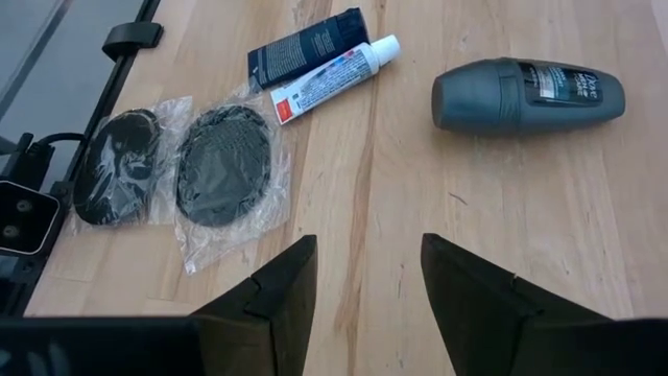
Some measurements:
Looking at this picture, how long is the dark grey bottle? I need it in centimetres.

roughly 11 cm

For a two-finger grasp, how wide is the dark grey bottle? I need it in centimetres.

roughly 4 cm

Which of the two, the white printed tube or the dark grey bottle, is further from the camera?

the white printed tube

Between the dark grey bottle at (527, 95) and the flat dark packet at (305, 45), what's the distance? I need it in centimetres.

roughly 16 cm

